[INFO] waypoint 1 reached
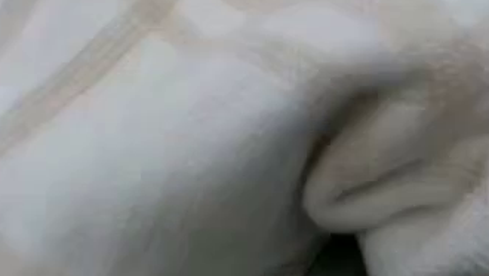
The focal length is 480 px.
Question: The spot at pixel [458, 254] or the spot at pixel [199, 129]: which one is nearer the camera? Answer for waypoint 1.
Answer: Should be the spot at pixel [458, 254].

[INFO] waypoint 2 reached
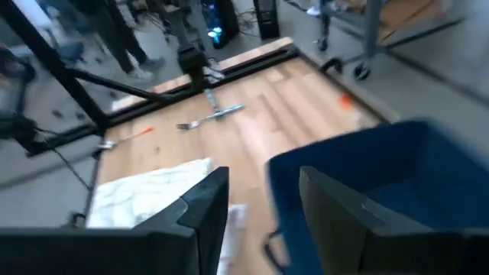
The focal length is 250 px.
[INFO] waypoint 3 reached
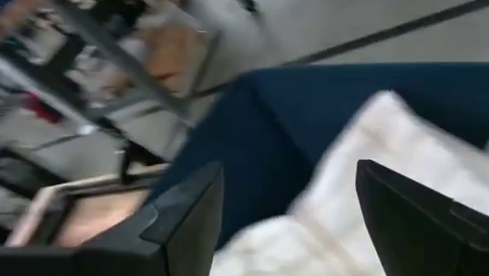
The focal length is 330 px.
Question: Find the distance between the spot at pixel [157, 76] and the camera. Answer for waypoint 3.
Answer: I'd say 64.6 inches.

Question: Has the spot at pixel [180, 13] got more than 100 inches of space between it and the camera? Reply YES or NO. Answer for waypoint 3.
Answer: NO

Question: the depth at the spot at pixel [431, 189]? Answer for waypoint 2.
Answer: Roughly 15.9 inches.

